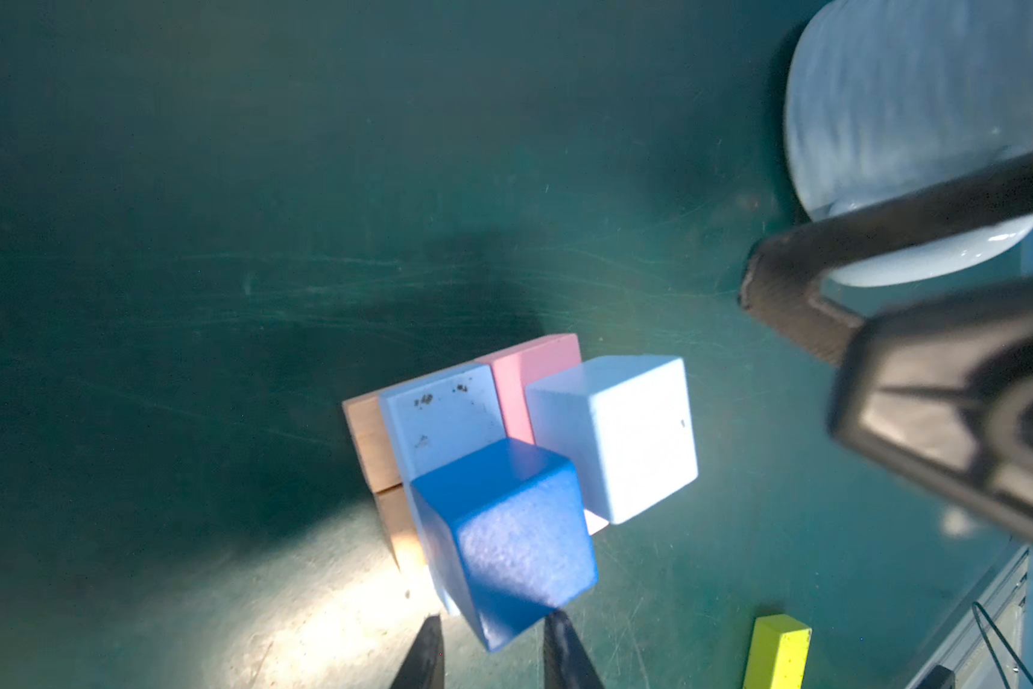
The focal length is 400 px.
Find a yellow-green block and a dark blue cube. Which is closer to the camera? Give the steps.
Yellow-green block: at (780, 644), depth ≈ 21.9 cm
Dark blue cube: at (498, 504), depth ≈ 8.2 cm
Depths: 8.2 < 21.9
Closer: dark blue cube
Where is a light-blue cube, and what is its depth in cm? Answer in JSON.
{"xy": [611, 408], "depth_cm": 9.0}
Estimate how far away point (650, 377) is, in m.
0.094
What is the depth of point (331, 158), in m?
0.112
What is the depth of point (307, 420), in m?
0.116
